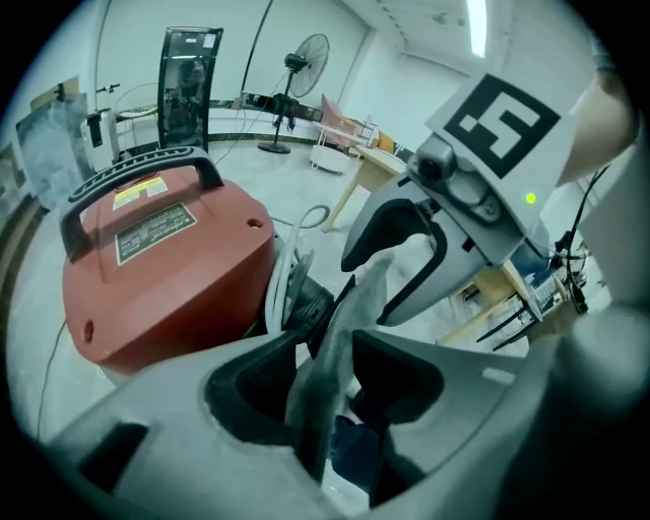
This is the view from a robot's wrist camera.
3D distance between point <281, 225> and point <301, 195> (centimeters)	39.4
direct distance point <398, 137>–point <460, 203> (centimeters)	388.7
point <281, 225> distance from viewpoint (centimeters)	77.5
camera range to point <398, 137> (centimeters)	263.5
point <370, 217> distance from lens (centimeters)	13.9
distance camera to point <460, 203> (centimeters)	8.2
